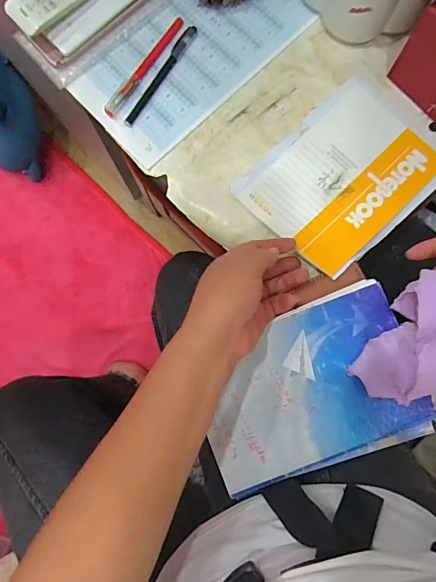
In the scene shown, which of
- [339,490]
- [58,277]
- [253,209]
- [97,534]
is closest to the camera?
[97,534]

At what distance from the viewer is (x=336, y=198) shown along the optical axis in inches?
18.03

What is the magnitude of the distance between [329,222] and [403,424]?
0.700ft

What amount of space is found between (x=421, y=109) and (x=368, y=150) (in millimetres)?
80

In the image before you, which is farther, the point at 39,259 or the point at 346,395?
the point at 39,259

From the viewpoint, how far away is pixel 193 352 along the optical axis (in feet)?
1.010

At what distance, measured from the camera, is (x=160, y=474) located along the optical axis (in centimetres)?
27.9

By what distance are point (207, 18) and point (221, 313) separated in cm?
38.5

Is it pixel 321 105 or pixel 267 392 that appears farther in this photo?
pixel 321 105

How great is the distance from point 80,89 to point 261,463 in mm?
452

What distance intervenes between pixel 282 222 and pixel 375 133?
154 mm

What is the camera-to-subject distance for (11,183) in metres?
1.090

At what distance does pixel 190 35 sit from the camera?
1.608 ft

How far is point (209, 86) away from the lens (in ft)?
1.594

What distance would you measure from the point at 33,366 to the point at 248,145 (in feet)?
2.692

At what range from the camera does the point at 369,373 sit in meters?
0.390

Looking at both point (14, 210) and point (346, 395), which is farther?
point (14, 210)

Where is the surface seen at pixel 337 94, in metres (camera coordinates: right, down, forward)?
(0.138, -0.226, 0.480)

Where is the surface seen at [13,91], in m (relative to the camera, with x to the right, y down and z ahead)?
(-0.461, -0.448, 0.944)

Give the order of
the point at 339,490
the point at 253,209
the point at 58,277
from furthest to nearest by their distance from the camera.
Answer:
the point at 58,277 → the point at 253,209 → the point at 339,490

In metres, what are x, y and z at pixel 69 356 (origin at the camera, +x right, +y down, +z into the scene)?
(-0.371, 0.164, 1.049)

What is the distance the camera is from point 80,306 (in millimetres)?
1059

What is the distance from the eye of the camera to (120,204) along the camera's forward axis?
111.2cm
